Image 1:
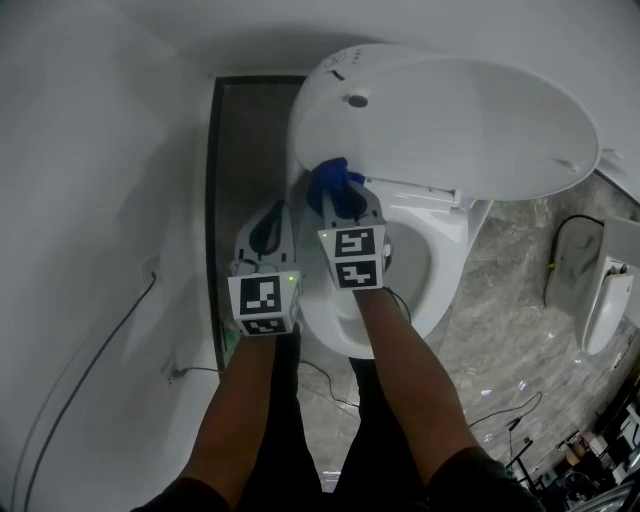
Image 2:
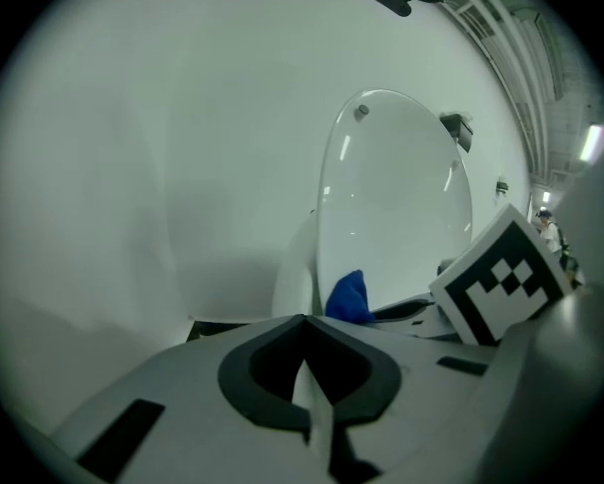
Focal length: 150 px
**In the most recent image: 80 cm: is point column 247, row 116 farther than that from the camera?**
no

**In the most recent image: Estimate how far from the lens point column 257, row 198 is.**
About 42.5 cm.

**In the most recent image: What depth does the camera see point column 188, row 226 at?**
I'd say 40.3 cm.

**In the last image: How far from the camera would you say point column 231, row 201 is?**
Around 41.1 cm.

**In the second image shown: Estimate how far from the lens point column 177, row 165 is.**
It's 33.7 cm away.

